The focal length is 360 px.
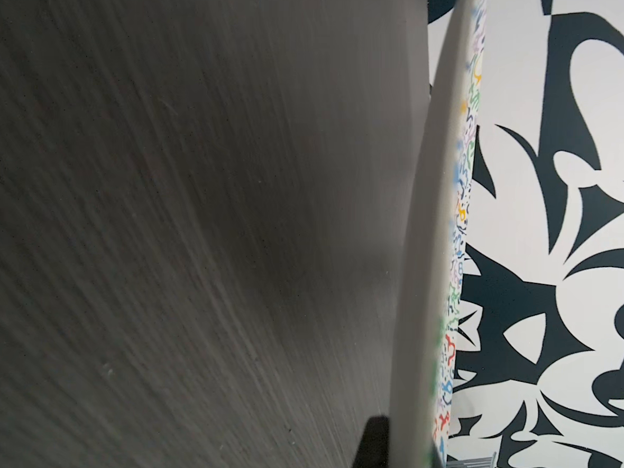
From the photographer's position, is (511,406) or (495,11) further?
(511,406)

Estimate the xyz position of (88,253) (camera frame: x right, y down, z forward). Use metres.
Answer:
(-0.060, 0.005, 0.116)

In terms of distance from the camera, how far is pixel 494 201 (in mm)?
433

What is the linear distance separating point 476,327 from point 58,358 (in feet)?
1.921

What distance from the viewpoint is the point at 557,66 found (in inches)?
12.63

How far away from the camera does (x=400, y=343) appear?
2.79 inches

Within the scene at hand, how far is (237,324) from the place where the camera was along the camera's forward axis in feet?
0.552

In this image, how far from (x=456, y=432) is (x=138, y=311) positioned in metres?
0.848

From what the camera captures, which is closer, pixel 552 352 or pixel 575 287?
pixel 575 287

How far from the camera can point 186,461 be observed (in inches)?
6.11

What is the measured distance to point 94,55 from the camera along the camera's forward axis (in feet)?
0.363

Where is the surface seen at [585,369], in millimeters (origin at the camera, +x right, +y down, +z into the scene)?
(449, 211, 500)

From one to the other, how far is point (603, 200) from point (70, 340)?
1.587 ft

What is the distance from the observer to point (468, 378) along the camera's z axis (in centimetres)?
64.8

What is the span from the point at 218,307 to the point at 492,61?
36.3 centimetres

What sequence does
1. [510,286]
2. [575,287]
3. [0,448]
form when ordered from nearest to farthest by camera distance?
1. [0,448]
2. [575,287]
3. [510,286]

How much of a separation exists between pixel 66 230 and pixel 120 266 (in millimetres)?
17

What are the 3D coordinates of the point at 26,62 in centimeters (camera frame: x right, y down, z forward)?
(-6.4, -3.7, 10.0)

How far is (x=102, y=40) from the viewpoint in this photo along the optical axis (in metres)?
0.112

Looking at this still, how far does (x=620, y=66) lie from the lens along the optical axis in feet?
0.954

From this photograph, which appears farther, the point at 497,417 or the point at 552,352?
the point at 497,417

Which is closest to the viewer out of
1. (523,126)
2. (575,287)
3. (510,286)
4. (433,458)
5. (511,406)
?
(433,458)

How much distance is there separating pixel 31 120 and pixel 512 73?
396mm
